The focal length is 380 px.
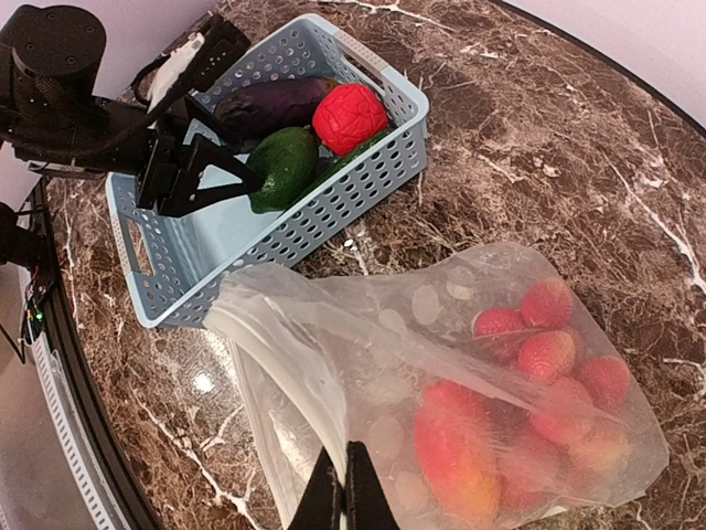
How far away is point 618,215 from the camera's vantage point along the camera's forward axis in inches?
10.55

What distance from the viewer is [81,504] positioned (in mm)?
353

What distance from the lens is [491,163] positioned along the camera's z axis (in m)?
0.32

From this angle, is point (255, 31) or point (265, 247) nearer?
point (265, 247)

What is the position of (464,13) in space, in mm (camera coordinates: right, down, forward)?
(152, -312, 381)

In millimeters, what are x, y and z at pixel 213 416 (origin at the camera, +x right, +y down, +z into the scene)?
(-125, 146, 332)

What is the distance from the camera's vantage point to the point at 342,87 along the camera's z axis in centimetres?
31.4

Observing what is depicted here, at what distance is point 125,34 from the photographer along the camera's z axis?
0.52 m

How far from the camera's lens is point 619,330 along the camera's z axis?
0.24 metres

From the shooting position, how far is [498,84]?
340 millimetres

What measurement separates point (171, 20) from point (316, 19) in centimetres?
42.4

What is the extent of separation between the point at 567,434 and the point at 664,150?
0.927ft

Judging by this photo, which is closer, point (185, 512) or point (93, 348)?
point (185, 512)

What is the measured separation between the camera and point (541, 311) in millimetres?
258

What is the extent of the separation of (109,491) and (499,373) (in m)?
0.45

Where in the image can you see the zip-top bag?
[441, 331]

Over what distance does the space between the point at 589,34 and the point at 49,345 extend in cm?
84.2
